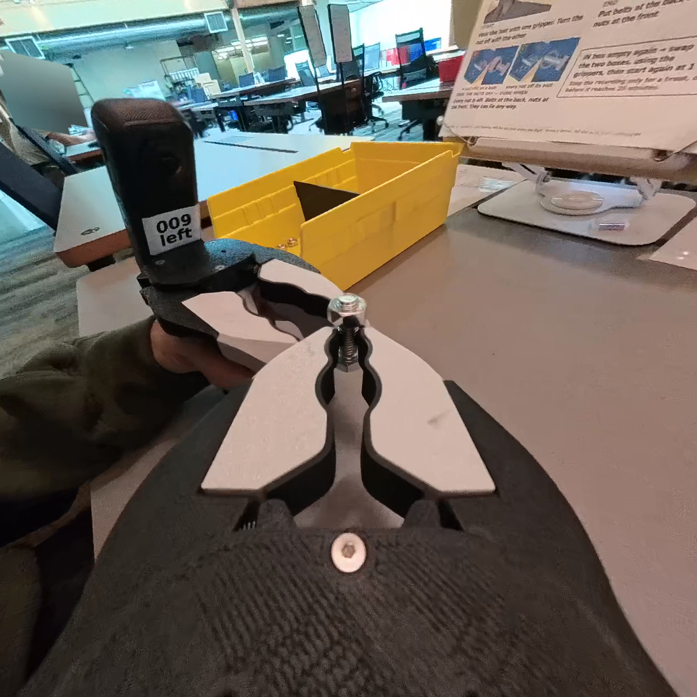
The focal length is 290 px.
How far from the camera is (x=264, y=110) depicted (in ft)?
10.663

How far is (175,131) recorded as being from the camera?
158mm

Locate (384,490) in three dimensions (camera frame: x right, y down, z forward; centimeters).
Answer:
(0.9, 3.6, 7.3)

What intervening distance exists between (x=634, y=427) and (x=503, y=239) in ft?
0.929

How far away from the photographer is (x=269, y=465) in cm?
6.9

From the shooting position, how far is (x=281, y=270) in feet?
0.649

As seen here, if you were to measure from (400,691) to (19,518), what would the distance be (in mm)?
333

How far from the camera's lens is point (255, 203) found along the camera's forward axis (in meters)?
0.430

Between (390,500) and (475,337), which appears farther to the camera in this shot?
(475,337)

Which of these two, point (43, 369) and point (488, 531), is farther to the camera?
point (43, 369)

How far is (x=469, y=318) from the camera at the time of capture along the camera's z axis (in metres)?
0.296

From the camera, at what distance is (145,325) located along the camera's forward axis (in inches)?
8.81

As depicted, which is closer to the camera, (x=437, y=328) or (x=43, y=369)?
(x=43, y=369)

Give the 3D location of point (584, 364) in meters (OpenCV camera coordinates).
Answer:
(0.190, 0.013, 0.236)

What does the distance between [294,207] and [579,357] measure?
428 millimetres

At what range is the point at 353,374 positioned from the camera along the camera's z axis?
267 millimetres

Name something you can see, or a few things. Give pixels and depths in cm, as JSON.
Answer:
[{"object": "stand", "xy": [582, 154], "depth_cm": 28.8}, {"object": "yellow bin", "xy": [377, 226], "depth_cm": 34.4}, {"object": "hex nut", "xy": [347, 309], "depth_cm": 12.5}, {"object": "silver bolt", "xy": [349, 349], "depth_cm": 13.5}]

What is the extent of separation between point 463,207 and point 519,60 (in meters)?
0.181
